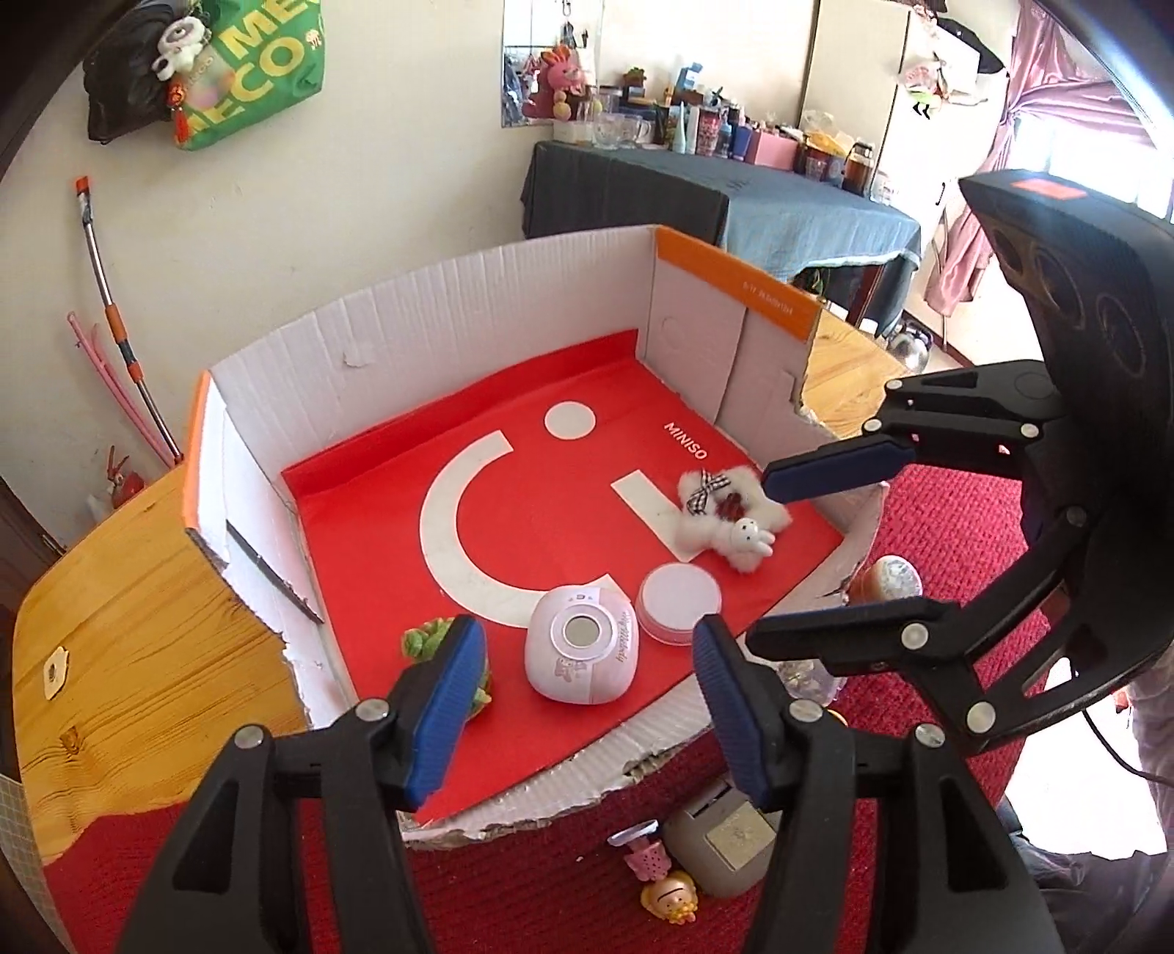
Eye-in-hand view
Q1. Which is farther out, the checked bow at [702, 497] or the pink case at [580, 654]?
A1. the checked bow

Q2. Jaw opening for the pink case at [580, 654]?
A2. 4.5 centimetres

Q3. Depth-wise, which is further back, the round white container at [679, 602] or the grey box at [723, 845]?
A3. the round white container

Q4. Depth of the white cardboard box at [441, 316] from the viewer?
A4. 22.3 centimetres

